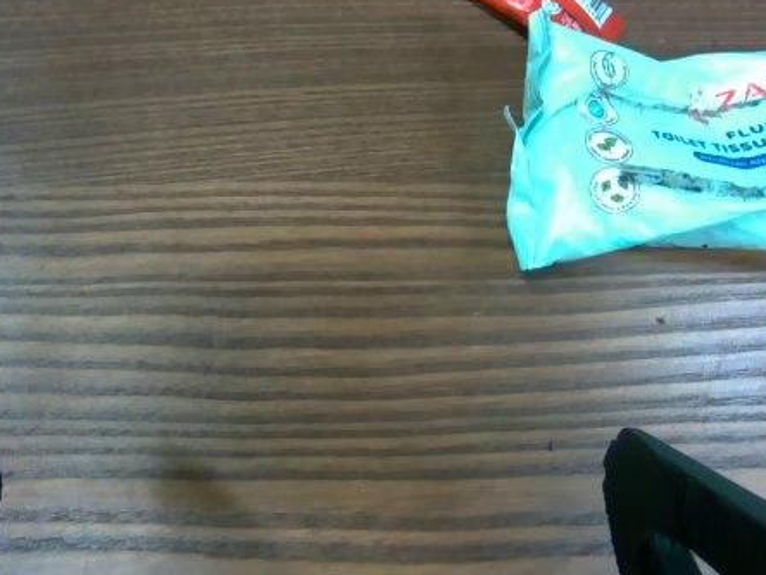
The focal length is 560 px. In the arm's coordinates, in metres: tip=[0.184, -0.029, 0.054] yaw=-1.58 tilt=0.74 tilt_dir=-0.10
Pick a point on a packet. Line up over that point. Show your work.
Packet: pixel (696, 151)
Where the gripper would land: (290, 448)
Error right in the image ~ 0.121 m
Error up in the image ~ 0.089 m
Image right, in the arm's axes = (cos(yaw), sin(yaw)) = (cos(-1.58), sin(-1.58)) = (-0.009, -1.000)
Image up, in the arm's axes = (-sin(yaw), cos(yaw)) = (1.000, -0.009)
Move = error right * image right + error up * image up = 0.121 * (-0.009, -1.000) + 0.089 * (1.000, -0.009) = (0.088, -0.122) m
Target = tip + move = (0.184, -0.029) + (0.088, -0.122) = (0.272, -0.151) m
Length of the move = sqrt(0.088**2 + (-0.122)**2) = 0.150 m
Lined up to begin with (within 0.02 m)? 0.150 >= 0.02, so no
